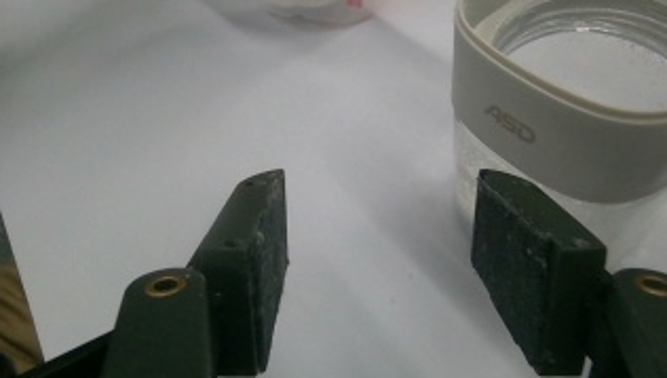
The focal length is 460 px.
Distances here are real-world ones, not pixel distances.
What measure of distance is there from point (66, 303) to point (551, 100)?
0.236 m

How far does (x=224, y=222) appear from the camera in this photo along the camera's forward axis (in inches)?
3.14

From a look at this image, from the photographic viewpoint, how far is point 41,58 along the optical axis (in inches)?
14.14

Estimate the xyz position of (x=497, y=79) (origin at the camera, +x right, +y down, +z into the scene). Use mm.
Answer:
(44, -29, 121)

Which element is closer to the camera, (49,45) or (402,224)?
(402,224)

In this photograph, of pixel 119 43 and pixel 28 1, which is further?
pixel 28 1

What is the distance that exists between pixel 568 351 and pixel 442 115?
0.181m

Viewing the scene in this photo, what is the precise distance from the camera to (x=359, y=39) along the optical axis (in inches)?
11.38

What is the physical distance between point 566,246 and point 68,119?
327 mm

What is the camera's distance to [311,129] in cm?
25.7

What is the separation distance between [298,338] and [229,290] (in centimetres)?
13.2

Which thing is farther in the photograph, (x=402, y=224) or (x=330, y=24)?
(x=330, y=24)

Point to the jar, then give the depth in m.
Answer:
[596,110], 0.104 m

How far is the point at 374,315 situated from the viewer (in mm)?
191

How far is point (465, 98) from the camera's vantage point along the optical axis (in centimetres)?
14.1

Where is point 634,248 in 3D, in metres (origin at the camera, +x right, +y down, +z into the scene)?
(0.122, 0.024, 0.182)

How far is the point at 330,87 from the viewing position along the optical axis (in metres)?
0.272

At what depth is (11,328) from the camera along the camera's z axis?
0.898 feet
